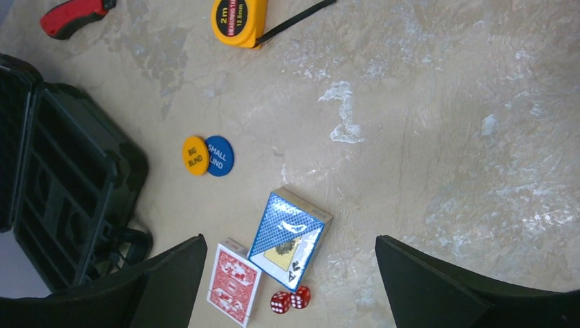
(1) Pick the nearer of the blue disc and the tape measure seen at column 238, row 22.
Solution: tape measure
(2) The length of the blue disc is what? I need it in meters. Leave out the unit.
Solution: 0.048
